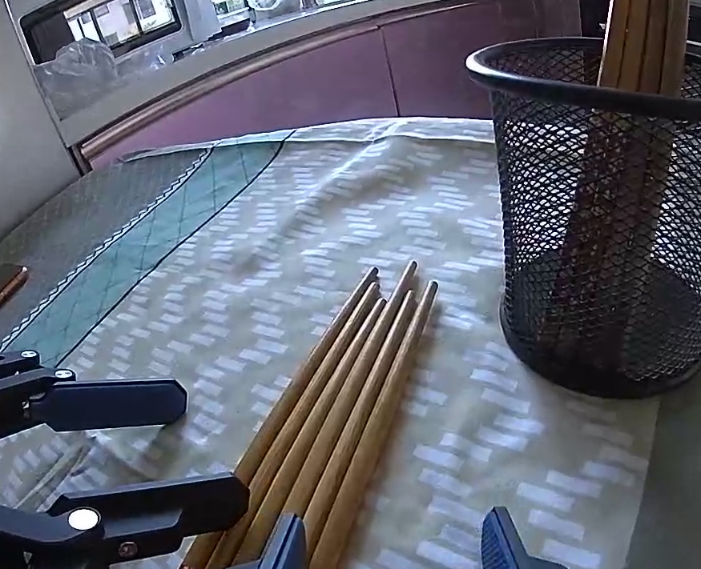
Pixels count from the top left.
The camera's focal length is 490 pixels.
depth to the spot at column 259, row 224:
11 inches
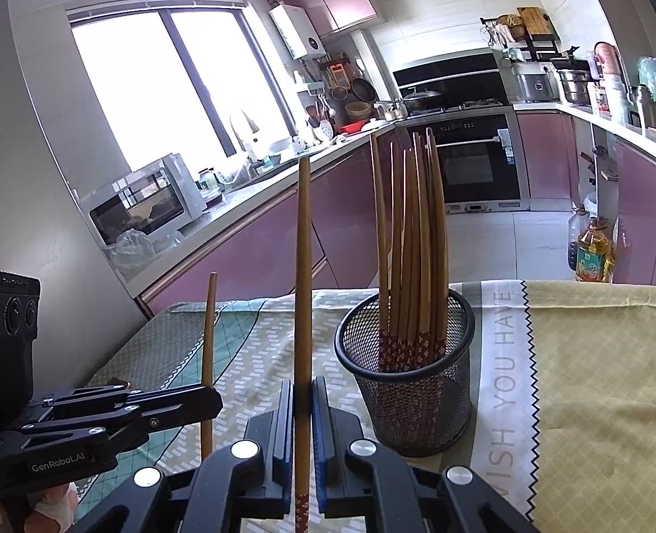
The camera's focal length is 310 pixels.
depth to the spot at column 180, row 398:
5 inches
